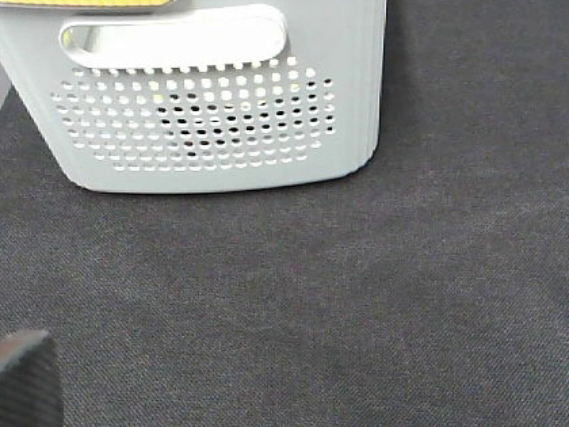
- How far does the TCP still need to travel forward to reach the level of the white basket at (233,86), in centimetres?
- about 29.8 cm
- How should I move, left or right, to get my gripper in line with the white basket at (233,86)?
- left
